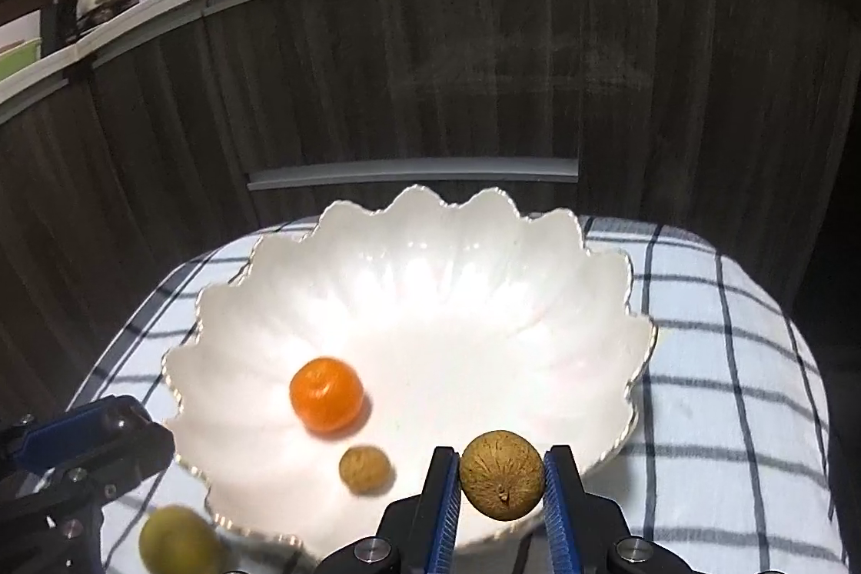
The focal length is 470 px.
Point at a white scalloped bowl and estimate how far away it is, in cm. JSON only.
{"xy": [464, 279], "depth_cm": 35.4}
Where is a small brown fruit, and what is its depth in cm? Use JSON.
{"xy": [366, 470], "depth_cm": 22.7}
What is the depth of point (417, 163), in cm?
69.9
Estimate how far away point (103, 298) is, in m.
0.754
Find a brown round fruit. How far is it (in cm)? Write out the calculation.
Location: (500, 474)
Edge pixels: (501, 430), (501, 521)
Span in pixels = 521 - 430 = 91 px
True span ≈ 2.2 cm
Distance = focal length · true span / span in pixels = 470 · 2.2 / 91 = 11.4 cm
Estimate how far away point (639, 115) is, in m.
0.596
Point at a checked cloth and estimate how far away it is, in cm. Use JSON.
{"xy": [726, 387], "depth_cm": 27.9}
